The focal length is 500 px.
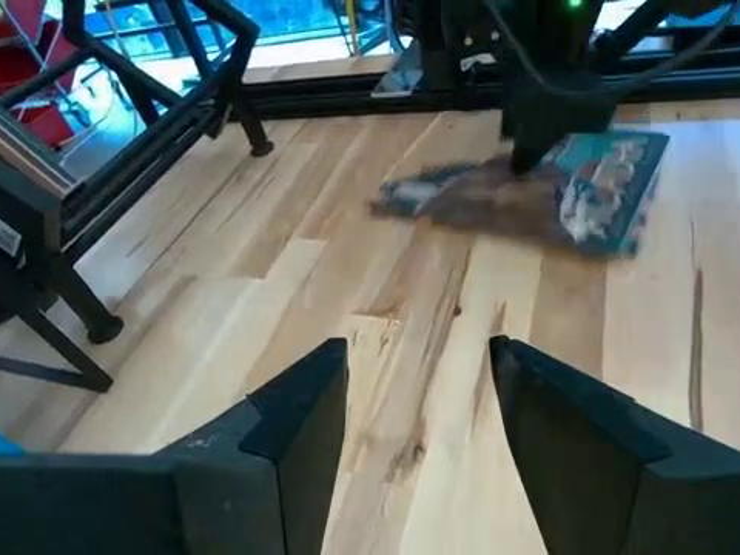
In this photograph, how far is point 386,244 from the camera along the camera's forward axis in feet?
1.361

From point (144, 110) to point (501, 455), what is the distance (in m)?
0.507

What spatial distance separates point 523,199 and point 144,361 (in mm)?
330

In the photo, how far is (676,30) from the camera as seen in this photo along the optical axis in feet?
1.633

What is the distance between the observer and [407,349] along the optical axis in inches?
13.08

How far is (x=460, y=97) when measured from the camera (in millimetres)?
541

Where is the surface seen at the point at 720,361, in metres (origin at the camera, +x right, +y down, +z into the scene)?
(0.196, 0.047, 0.276)

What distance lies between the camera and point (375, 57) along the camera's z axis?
683mm

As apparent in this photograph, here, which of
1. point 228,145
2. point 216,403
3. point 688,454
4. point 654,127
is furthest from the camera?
point 228,145

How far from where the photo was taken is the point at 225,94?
0.531m

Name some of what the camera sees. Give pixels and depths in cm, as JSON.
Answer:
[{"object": "book", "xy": [611, 185], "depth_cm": 40.0}]

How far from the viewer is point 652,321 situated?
0.997ft

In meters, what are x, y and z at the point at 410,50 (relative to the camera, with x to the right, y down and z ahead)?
(0.048, -0.266, 0.583)

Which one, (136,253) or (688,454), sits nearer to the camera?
(688,454)

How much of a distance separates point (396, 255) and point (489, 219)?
0.266 feet

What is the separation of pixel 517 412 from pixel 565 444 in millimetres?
19

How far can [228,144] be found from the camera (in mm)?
630

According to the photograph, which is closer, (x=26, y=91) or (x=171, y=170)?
(x=26, y=91)
